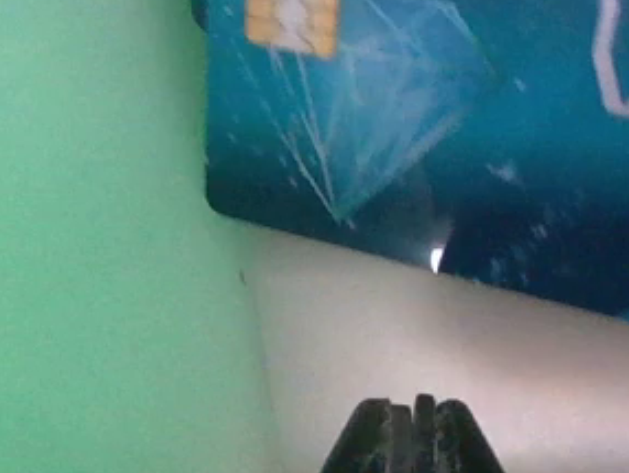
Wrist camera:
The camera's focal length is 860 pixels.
[request] Looking at this photo, what's the depth of the surface at (82, 469)?
[reply] 0.141 m
[request] what is distance of the surface at (403, 53) to the camera
[reply] 0.097 m
[request] Determine the distance from the surface at (82, 469) to the surface at (403, 53).
[reply] 0.085 m
